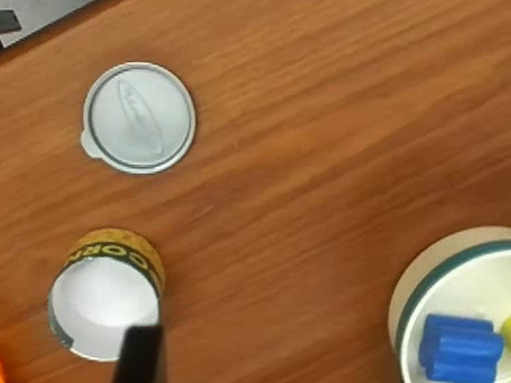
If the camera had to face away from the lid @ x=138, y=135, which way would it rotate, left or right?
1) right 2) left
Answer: 1) right
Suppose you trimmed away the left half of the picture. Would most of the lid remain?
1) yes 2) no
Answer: 2) no
